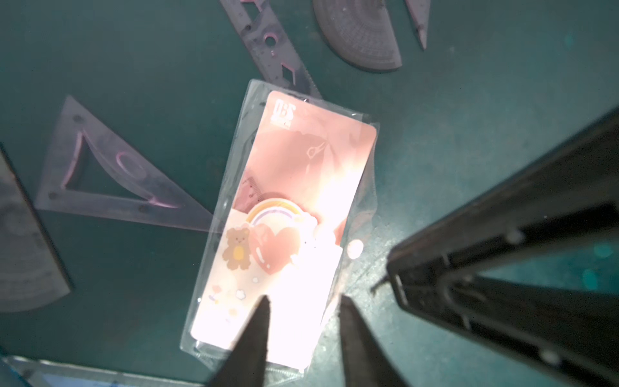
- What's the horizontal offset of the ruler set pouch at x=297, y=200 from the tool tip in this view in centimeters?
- 0.6 centimetres left
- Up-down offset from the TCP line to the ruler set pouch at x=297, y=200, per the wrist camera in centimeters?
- 1.7 centimetres up
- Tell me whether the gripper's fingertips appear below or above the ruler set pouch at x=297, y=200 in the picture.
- below
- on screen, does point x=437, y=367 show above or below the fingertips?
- below
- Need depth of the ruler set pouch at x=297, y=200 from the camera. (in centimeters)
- 14.3 centimetres
